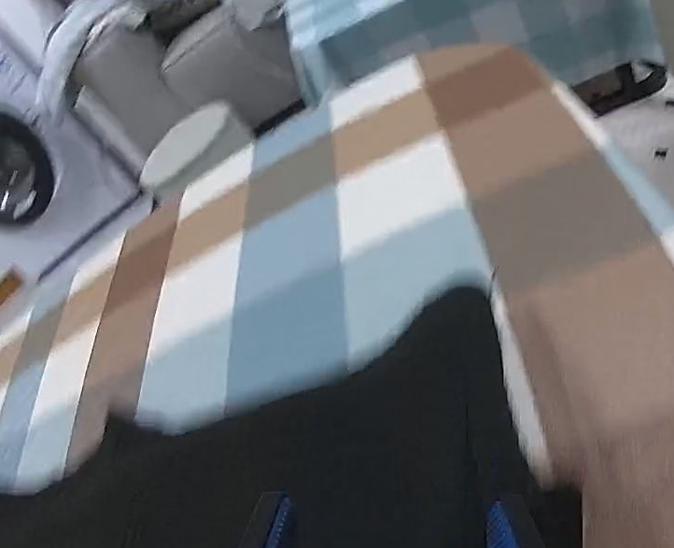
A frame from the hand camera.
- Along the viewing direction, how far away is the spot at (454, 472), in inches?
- Maybe 6.5 in.
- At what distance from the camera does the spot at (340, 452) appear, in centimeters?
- Looks like 19.3 cm.
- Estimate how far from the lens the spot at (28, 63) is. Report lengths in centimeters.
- Somewhere near 156.9 cm.
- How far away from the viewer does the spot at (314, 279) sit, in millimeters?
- 294 mm or so.
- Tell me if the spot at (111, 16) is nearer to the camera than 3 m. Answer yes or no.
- yes
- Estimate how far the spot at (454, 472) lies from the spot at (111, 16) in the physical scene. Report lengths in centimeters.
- roughly 163.5 cm
